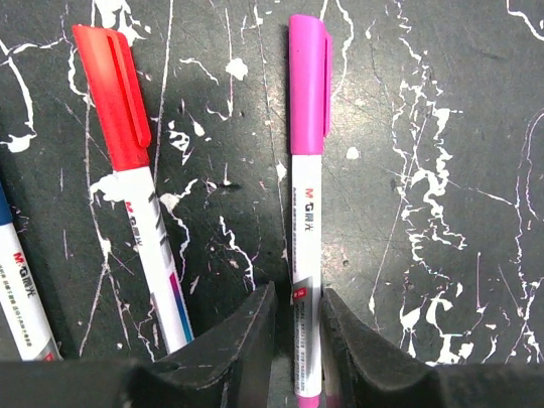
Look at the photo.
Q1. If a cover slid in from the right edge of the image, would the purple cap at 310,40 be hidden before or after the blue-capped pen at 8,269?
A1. before

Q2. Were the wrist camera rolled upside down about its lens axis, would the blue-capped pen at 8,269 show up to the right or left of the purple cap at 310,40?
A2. right

